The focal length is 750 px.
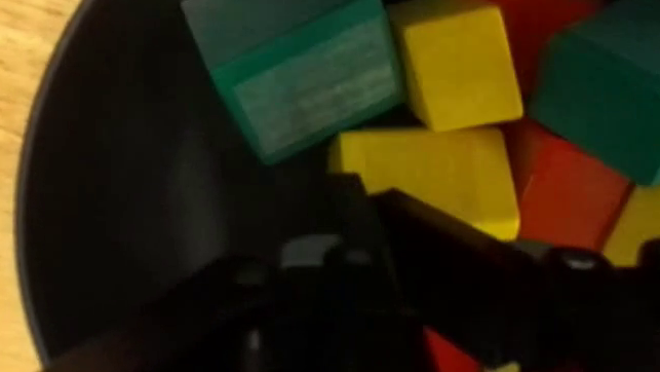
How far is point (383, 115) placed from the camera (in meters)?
0.185

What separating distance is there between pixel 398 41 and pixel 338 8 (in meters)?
0.019

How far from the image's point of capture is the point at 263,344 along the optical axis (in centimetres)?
11.9

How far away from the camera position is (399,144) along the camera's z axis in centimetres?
17.7

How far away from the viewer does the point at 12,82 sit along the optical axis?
19.7cm

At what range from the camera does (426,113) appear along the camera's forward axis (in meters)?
0.172

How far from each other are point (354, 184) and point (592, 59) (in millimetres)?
57

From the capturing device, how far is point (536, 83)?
180 mm

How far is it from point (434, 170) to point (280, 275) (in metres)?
0.062

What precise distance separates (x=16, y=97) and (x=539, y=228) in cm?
14.1

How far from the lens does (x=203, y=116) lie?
0.191 meters

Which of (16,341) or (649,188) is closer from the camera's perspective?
(649,188)

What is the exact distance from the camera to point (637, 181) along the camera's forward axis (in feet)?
0.560

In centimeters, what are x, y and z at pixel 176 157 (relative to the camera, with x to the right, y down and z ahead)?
(-4.0, -0.7, 19.0)

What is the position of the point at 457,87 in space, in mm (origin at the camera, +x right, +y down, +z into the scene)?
(28, -22, 169)

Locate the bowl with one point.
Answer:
(119,201)

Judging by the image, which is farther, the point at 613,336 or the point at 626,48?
the point at 626,48

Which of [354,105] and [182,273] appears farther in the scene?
[182,273]
